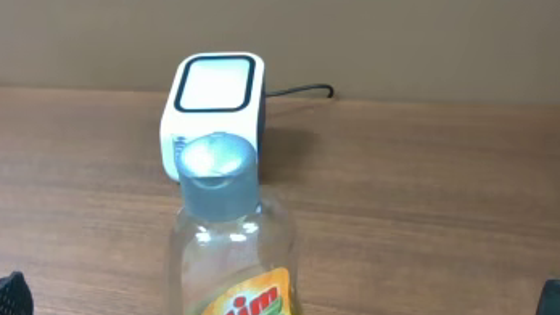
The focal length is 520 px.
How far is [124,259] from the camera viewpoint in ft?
1.33

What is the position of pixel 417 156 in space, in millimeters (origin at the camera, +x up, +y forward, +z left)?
(1, 511, -134)

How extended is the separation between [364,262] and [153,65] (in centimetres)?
42.9

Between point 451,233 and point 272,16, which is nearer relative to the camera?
point 451,233

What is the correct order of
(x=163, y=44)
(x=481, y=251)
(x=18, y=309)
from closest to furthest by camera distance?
1. (x=18, y=309)
2. (x=481, y=251)
3. (x=163, y=44)

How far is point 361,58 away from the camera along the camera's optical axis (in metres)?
0.62

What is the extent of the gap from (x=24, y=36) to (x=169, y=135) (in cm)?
38.2

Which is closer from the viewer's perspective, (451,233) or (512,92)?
(451,233)

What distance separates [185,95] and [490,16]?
1.107 ft

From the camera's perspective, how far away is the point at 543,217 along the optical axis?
41.6 cm

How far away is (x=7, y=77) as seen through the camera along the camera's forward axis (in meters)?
0.76

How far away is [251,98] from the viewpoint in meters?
0.49

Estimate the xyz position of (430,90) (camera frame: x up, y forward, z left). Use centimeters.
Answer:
(8.0, 61.7, -17.9)

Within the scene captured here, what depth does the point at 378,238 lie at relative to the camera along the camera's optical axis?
408 millimetres

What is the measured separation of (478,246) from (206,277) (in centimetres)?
24.9

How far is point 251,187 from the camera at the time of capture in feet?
0.68

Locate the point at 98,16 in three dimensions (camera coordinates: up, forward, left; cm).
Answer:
(18.5, 67.1, 23.7)

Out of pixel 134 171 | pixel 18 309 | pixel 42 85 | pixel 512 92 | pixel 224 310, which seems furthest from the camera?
pixel 42 85

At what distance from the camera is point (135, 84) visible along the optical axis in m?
0.71

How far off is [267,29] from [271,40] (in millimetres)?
15

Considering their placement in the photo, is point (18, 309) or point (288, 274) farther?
point (288, 274)

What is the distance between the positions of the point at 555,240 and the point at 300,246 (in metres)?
0.19

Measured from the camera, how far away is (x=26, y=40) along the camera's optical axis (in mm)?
718
